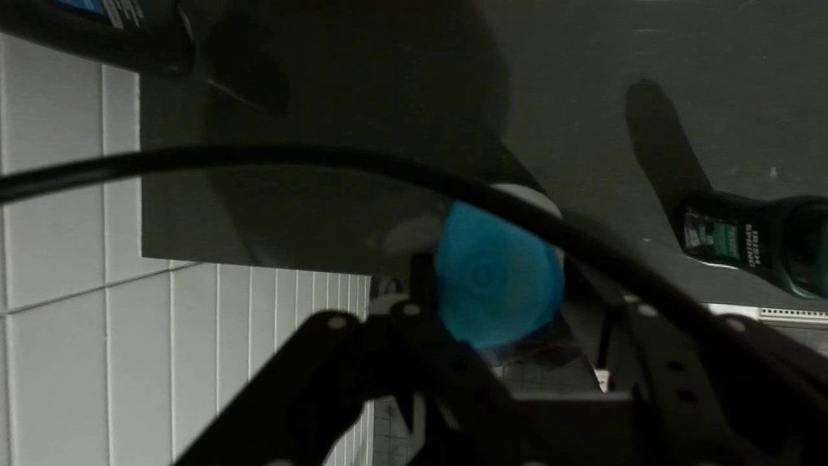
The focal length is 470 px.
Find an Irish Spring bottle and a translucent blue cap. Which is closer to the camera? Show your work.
Irish Spring bottle: pixel (728, 233), depth ≈ 25.8 cm
Translucent blue cap: pixel (499, 285), depth ≈ 15.2 cm
Comparison: 15.2 < 25.8
Closer: translucent blue cap
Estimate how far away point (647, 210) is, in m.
0.326
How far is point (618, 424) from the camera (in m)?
0.088
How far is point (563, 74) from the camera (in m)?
0.324
